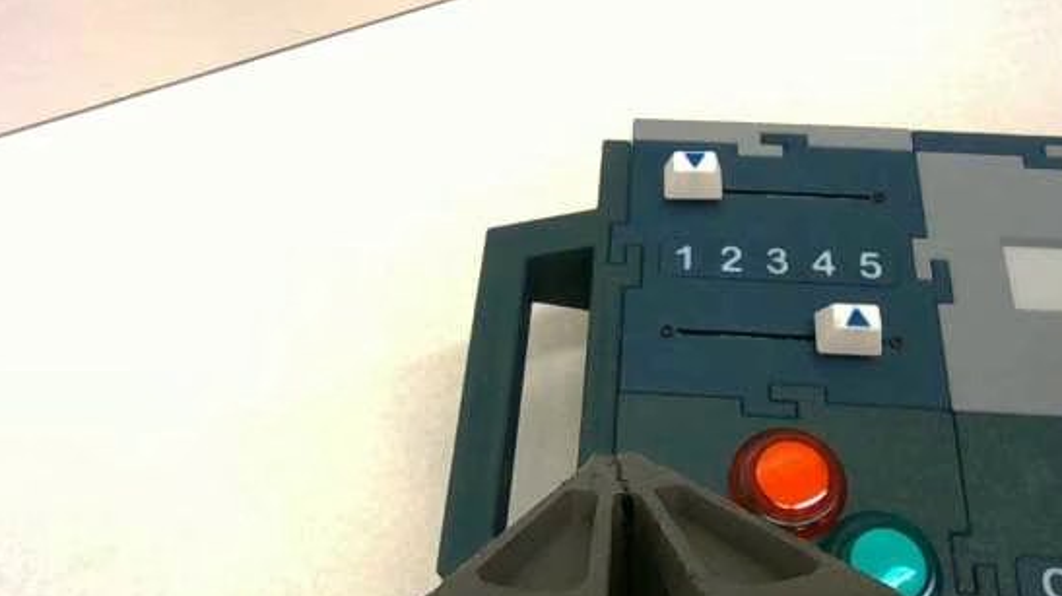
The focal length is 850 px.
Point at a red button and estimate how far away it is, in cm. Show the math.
Location: (787, 478)
Edges: (739, 450), (844, 505)
Apparent size = √((844 - 739)² + (505 - 450)²) = 119 px
True size ≈ 3.2 cm
Depth = focal length · true size / apparent size = 850 · 3.2 / 119 = 22.9 cm
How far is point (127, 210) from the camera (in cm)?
34.9
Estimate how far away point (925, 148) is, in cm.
29.5
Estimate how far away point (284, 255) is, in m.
0.334
